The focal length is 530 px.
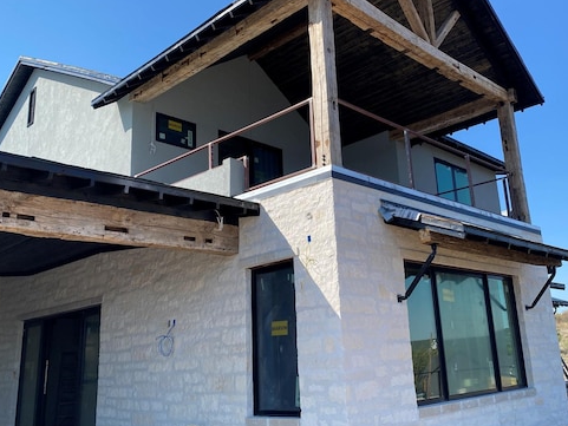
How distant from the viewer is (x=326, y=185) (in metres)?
5.78

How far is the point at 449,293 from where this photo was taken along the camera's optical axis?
23.6 ft

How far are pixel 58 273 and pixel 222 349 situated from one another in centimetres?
510

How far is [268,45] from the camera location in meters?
9.99

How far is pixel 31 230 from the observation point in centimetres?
502

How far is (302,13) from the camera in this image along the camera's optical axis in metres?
8.68

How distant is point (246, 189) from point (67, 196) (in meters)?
2.28

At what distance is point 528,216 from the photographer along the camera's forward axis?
9.15 meters

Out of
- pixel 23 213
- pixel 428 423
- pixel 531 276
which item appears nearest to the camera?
pixel 23 213

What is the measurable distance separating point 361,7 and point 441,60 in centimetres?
190

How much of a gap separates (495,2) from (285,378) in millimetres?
7364

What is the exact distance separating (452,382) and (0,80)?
12395mm

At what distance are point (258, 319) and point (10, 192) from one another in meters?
2.97

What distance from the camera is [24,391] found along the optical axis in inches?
418

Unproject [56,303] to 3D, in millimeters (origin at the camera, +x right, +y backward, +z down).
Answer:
(-4158, -10076, 1659)

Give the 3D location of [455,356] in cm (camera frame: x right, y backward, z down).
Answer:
(228, -699, 191)

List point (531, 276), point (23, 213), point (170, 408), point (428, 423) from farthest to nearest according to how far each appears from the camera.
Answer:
1. point (531, 276)
2. point (170, 408)
3. point (428, 423)
4. point (23, 213)

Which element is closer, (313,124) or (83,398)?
(313,124)

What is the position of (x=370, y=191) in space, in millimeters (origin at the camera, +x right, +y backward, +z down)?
(1015, -6177, -250)

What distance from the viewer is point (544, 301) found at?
8.91m

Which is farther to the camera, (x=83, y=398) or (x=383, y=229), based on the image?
(x=83, y=398)

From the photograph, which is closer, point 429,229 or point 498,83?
point 429,229

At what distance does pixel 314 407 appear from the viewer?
5.42 metres
